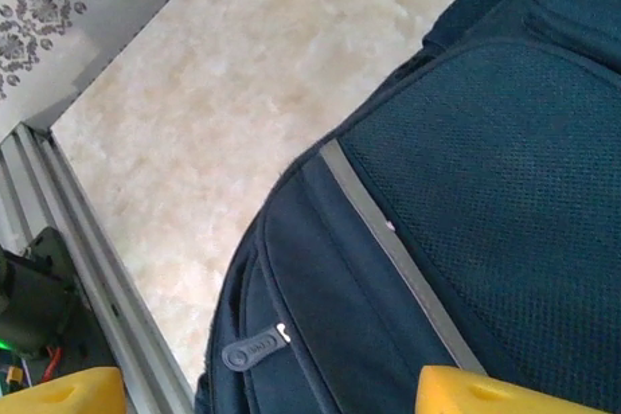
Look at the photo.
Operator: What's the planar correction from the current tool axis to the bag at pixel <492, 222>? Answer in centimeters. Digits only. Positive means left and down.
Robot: -8, 2
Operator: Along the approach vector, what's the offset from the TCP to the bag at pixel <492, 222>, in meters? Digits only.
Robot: 0.10
